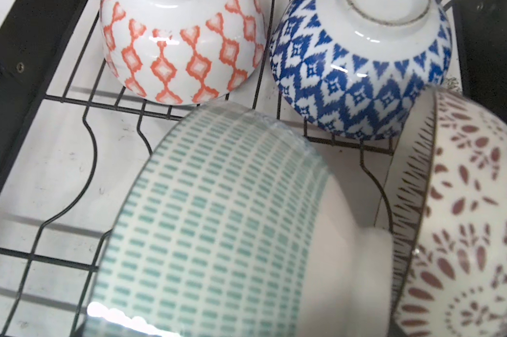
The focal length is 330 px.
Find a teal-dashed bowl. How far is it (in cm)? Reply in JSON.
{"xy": [209, 225], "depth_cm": 7.3}
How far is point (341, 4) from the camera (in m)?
0.178
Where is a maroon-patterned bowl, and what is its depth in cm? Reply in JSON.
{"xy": [473, 244], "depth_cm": 9.7}
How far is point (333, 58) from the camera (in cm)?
18.1
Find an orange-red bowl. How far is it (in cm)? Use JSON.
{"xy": [178, 42], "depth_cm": 18.7}
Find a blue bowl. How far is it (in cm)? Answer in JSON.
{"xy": [362, 56], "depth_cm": 17.6}
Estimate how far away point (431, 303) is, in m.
0.097
